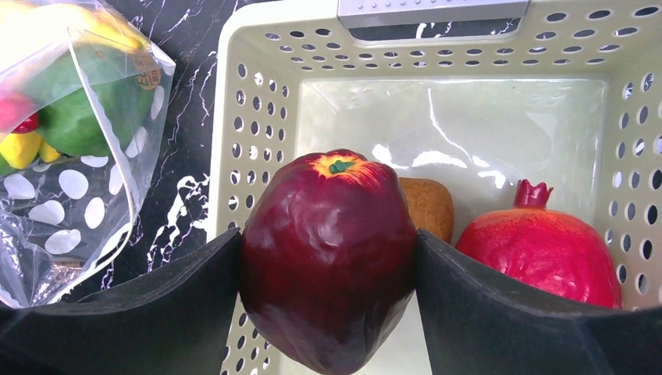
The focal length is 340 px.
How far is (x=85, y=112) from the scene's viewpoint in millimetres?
257

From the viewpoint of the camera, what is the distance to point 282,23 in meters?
0.167

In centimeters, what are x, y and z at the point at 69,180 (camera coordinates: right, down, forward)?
(-25.7, -1.0, 32.8)

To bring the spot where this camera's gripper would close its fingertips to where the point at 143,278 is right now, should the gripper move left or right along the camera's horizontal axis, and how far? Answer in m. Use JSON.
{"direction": "left", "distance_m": 0.042}

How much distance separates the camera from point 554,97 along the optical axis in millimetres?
196

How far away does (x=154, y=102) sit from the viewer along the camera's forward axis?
0.269 m

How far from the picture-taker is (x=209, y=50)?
279 mm

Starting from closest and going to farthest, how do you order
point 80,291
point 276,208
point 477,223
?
1. point 276,208
2. point 477,223
3. point 80,291

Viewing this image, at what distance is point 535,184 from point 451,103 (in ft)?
0.230

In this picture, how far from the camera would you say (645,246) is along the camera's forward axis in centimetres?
14.7

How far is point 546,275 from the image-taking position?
0.458 ft

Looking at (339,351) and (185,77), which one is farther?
(185,77)

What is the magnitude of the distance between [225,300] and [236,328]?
9.9 cm

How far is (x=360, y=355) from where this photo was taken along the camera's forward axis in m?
0.120

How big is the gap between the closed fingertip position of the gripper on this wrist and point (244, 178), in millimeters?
71

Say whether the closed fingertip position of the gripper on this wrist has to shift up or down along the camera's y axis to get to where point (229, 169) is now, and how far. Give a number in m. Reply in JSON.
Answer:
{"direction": "up", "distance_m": 0.029}

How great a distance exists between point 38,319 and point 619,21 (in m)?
0.200

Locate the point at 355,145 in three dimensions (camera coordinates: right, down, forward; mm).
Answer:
(17, -32, 237)

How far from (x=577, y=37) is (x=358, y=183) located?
0.128 m

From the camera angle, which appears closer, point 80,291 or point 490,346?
point 490,346

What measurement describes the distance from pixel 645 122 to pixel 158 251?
346mm

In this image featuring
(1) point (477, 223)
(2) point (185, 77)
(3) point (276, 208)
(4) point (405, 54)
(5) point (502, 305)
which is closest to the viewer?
(5) point (502, 305)

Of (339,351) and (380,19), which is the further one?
(380,19)

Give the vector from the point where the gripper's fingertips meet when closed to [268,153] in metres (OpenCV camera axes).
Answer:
(-0.033, -0.042, 0.073)

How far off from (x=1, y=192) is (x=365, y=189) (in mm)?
397

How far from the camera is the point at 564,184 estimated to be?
0.640 ft

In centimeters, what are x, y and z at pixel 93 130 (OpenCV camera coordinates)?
(-18.9, -4.8, 26.6)
